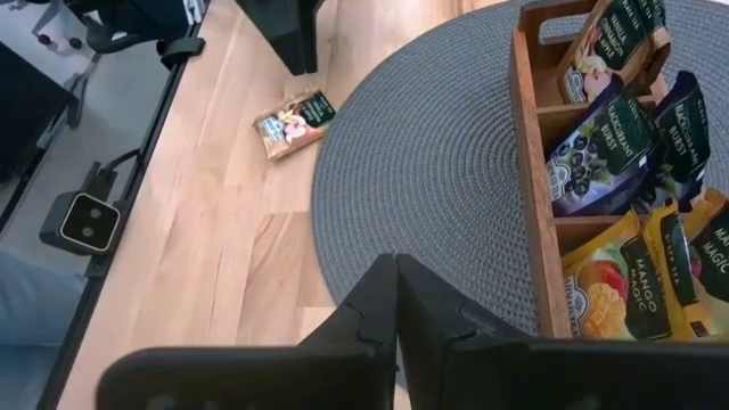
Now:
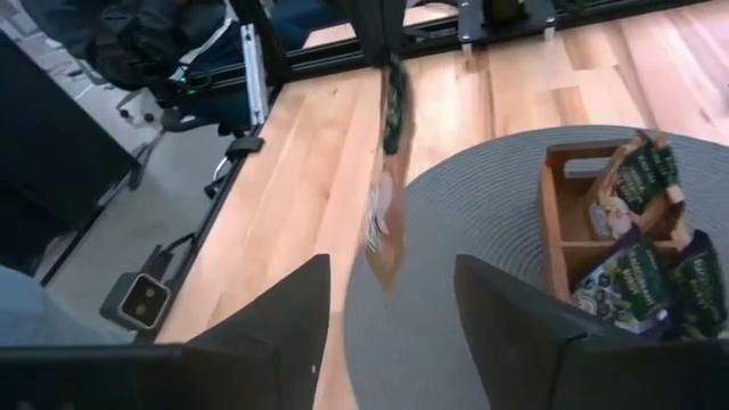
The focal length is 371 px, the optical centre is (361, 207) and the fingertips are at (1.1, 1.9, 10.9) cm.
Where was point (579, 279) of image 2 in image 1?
[553, 148]
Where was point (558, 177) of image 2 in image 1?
[532, 43]
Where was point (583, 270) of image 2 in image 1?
[559, 137]
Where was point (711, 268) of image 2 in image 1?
[694, 108]
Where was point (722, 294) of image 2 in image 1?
[705, 133]
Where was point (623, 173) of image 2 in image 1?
[604, 25]
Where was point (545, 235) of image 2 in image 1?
[518, 106]
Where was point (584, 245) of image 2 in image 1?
[561, 109]
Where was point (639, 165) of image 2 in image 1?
[622, 12]
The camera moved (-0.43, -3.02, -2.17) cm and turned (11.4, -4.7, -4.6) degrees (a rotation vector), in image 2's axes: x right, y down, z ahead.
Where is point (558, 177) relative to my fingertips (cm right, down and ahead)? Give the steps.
Same point in image 1: (532, 43)
Lens distortion: small
Without the rotation = (532, 43) rotated by (-11.4, 4.7, 4.6) degrees = (568, 135)
Parallax in y = 135 - 177 = -42 px
Pixels from centre = 135 - 207 = -72 px
Depth = (focal length × move down - pixels from centre × move ahead) / parallax = (371 × (-3.02) - (-72) × (-2.17)) / (-42) = (-1120.42 - 156.24) / (-42) = -1276.66 / (-42) = 30.4 cm
Right of the camera ≈ 16.3 cm
Down from the camera ≈ -2.5 cm
From the fingertips = (right, down, depth) - fingertips = (16.3, -2.5, 30.4) - (1.1, 1.9, 10.9) = (15.2, -4.4, 19.5) cm
Between the fingers? no
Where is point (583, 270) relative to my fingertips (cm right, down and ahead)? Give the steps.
Same point in image 1: (559, 137)
Lens distortion: small
Without the rotation = (559, 137) rotated by (-11.4, 4.7, 4.6) degrees = (599, 228)
Parallax in y = 228 - 270 = -42 px
Pixels from centre = 228 - 207 = 21 px
Depth = (focal length × move down - pixels from centre × move ahead) / parallax = (371 × (-3.02) - 21 × (-2.17)) / (-42) = (-1120.42 - (-45.57)) / (-42) = -1074.85 / (-42) = 25.6 cm
Right of the camera ≈ 15.6 cm
Down from the camera ≈ 4.4 cm
From the fingertips = (right, down, depth) - fingertips = (15.6, 4.4, 25.6) - (1.1, 1.9, 10.9) = (14.5, 2.5, 14.7) cm
Between the fingers? no
